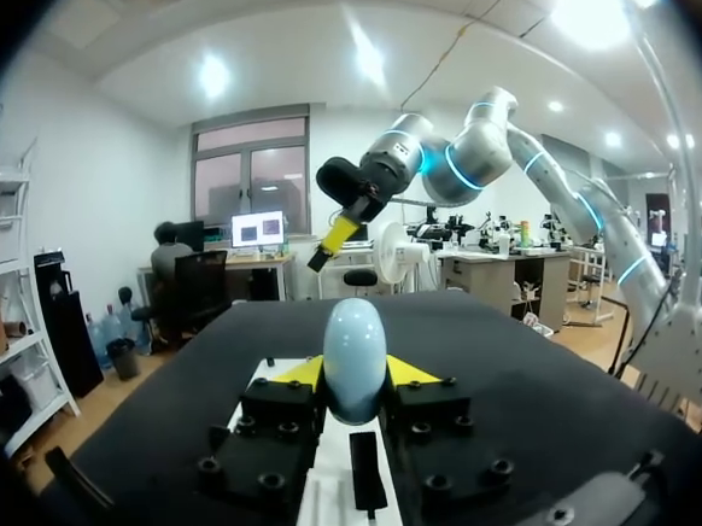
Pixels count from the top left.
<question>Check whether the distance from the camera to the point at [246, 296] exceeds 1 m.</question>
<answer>yep</answer>
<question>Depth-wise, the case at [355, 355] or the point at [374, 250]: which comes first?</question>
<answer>the case at [355, 355]</answer>
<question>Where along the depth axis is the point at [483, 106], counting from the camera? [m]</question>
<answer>0.42 m</answer>
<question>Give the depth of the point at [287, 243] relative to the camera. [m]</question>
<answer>2.52 m</answer>
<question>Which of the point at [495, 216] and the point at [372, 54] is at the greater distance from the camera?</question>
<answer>the point at [495, 216]</answer>
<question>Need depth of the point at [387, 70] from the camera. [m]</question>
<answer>1.87 m</answer>
